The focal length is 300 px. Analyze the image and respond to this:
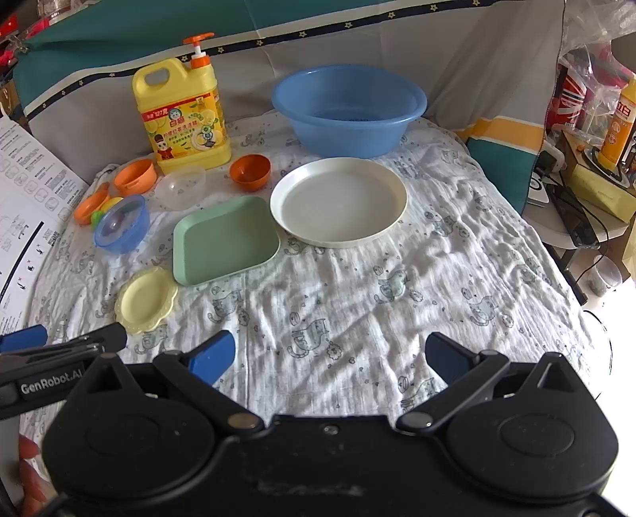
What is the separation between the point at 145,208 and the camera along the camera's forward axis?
36.8cm

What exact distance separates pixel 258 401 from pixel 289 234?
0.698 ft

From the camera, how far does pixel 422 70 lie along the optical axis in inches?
20.25

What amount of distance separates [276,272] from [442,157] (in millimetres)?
352

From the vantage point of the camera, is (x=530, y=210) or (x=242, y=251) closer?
(x=242, y=251)

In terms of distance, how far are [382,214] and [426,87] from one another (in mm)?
382

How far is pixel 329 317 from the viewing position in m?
0.30

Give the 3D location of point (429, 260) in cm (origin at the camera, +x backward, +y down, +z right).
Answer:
(-32.8, -0.2, 11.5)

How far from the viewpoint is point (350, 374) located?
10.18 inches

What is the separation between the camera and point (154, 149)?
0.45 meters

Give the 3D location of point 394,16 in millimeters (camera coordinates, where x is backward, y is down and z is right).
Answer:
(-425, -488, 129)

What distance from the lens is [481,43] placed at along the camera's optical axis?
0.43 meters

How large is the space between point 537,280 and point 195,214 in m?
0.48

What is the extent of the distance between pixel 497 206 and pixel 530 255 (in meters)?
0.10

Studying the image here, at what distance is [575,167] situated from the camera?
1.487 feet

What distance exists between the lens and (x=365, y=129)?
39.1 centimetres

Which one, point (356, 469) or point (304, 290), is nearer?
point (356, 469)

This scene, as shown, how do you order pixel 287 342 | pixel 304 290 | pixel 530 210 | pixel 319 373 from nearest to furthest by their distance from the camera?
pixel 319 373
pixel 287 342
pixel 304 290
pixel 530 210

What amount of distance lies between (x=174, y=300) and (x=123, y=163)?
529 millimetres

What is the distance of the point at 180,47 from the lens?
1.511 feet

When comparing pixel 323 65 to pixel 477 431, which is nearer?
pixel 477 431

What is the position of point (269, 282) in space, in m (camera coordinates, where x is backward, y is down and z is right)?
(-0.331, 0.023, -0.068)

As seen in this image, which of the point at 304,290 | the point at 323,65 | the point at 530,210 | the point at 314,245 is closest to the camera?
the point at 304,290
